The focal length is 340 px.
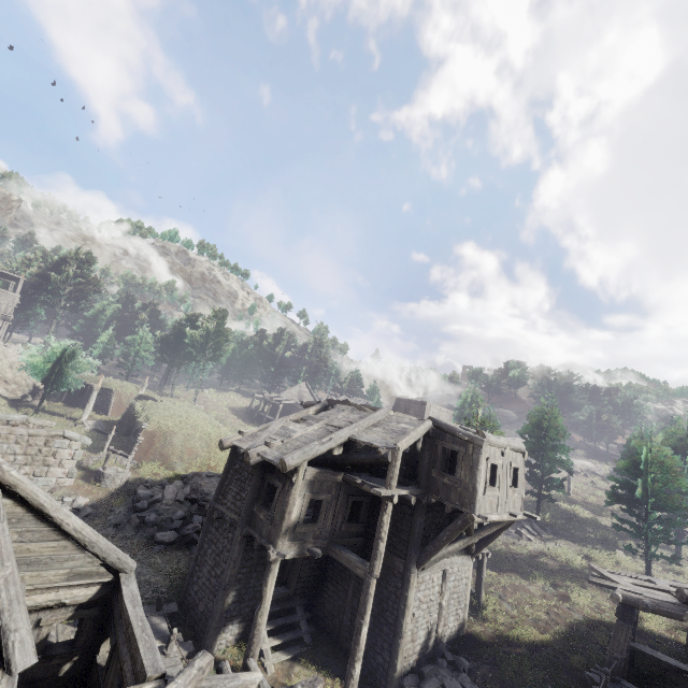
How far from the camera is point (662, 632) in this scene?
1764 cm

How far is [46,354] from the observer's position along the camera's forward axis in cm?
3153

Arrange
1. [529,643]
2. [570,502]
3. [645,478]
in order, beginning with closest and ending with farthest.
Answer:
[529,643], [645,478], [570,502]

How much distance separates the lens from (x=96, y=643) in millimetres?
10070

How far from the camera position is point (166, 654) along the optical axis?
1145 centimetres

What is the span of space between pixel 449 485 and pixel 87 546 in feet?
39.6

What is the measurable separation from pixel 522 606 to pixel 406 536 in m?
9.87

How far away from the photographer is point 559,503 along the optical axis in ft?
126

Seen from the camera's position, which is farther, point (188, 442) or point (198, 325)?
point (198, 325)

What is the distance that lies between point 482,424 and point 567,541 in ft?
48.7

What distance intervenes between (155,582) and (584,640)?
19858mm

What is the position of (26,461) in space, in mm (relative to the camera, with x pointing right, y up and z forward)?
(-14046, -5205, 15211)

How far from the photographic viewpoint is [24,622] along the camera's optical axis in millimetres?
6812

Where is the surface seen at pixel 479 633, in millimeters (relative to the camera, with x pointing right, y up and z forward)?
(6368, -13567, 16109)

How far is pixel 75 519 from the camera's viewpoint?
9375 millimetres

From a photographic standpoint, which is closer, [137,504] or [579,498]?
[137,504]

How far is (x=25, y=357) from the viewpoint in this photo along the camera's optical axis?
3023 cm

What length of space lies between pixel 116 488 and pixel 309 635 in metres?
15.4

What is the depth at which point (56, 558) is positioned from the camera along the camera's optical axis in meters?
9.18

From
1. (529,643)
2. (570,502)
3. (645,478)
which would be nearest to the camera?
(529,643)

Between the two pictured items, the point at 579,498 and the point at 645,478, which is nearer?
the point at 645,478

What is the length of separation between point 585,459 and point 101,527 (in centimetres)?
8365

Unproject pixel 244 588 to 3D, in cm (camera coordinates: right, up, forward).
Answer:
(-401, -985, 1386)
